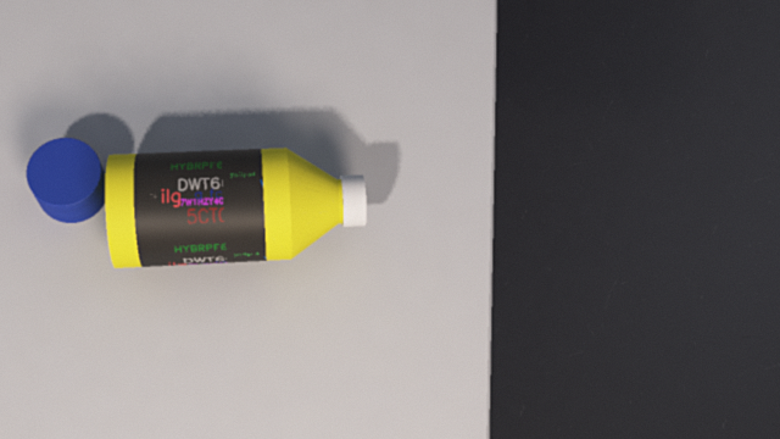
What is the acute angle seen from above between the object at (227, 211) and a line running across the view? roughly 5°
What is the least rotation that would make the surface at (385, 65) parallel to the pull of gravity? roughly 90°
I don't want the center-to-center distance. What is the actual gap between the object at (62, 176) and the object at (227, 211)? roughly 0.7 cm
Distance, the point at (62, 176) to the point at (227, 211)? roughly 10.4 cm
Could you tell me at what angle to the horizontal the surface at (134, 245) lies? roughly 56°
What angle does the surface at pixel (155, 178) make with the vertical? roughly 77°
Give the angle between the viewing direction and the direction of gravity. roughly 19°
